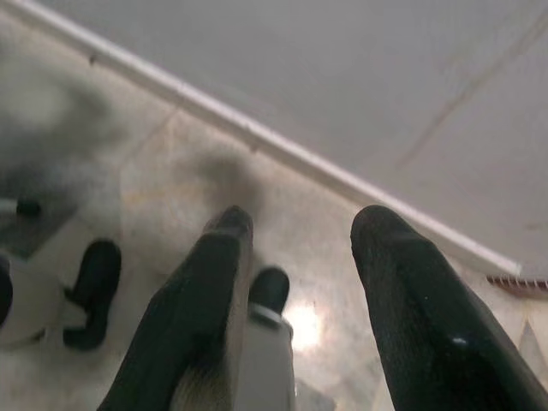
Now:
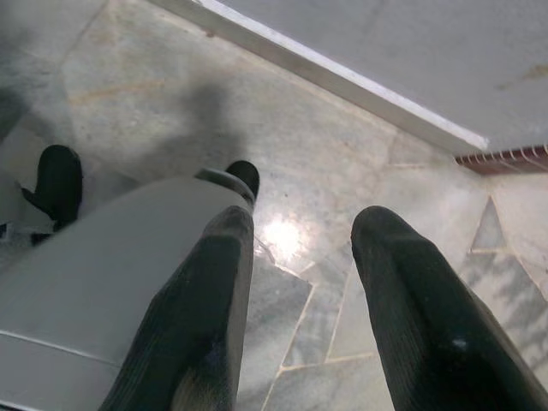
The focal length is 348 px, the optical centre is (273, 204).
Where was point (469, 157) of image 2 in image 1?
[502, 279]
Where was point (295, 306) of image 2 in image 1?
out of view
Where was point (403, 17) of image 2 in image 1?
[434, 163]
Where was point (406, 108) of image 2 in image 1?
[435, 229]
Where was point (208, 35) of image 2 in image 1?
[251, 150]
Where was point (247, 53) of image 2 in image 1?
[285, 167]
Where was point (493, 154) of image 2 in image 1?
[527, 282]
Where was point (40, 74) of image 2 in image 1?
[101, 175]
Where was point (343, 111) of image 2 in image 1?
hidden
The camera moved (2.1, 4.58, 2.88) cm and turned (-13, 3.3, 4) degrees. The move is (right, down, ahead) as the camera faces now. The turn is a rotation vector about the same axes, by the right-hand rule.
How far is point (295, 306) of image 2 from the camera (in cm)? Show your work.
Match in image 1: out of view, so can't triangulate
Estimated depth ≈ 63.8 cm
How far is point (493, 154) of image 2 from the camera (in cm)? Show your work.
Match in image 1: (527, 282)
Lens distortion: small
With the camera's turn undone = (527, 282) rotated by (13, -3.3, -4) degrees = (495, 184)
Disparity in y = 184 - 154 = 30 px
Pixels from centre = 184 - 204 = -20 px
Depth = (focal length * move down - pixels from centre * move ahead) / disparity = (348 * 4.58 - (-20) * 2.88) / 30 = (1593.84 - (-57.6)) / 30 = 1651.44 / 30 = 55.0 cm
